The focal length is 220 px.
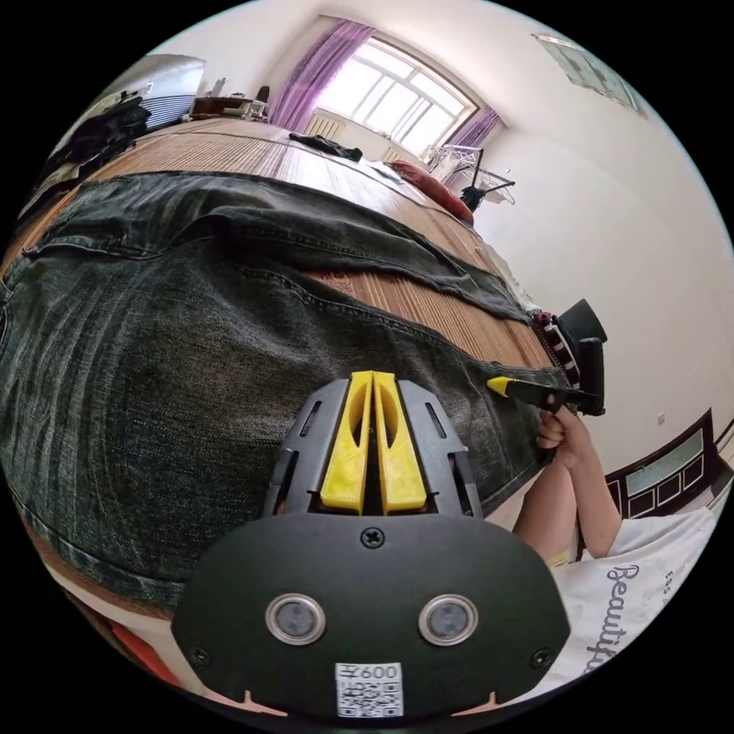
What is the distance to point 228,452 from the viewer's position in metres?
0.13

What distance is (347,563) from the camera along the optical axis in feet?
0.13

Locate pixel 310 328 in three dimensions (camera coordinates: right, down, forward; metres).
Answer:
(-0.063, -0.048, 0.220)

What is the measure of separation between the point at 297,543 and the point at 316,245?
32.4 centimetres

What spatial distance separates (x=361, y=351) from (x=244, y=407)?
0.14 meters

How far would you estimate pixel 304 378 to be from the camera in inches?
7.38

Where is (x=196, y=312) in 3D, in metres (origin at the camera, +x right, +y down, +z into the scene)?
(-0.152, -0.054, 0.148)

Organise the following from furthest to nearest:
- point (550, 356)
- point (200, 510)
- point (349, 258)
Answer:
1. point (550, 356)
2. point (349, 258)
3. point (200, 510)

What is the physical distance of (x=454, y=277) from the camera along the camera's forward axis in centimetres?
52.9

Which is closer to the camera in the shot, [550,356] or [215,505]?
[215,505]

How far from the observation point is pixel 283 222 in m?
0.23

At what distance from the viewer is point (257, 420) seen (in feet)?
0.49

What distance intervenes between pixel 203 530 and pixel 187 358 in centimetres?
12.7

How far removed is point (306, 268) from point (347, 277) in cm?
6.3

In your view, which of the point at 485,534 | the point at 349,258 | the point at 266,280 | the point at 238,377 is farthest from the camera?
the point at 349,258

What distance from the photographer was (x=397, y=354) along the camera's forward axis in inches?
10.03

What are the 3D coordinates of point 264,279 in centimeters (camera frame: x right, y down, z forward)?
(-11.8, -10.5, 21.0)

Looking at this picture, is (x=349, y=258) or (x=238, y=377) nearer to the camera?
(x=238, y=377)

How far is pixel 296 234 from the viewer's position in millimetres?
245

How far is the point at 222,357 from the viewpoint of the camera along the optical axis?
151 mm

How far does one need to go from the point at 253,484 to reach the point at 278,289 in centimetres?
19.3

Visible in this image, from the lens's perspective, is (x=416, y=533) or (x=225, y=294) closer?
(x=416, y=533)

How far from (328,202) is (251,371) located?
17.51 inches
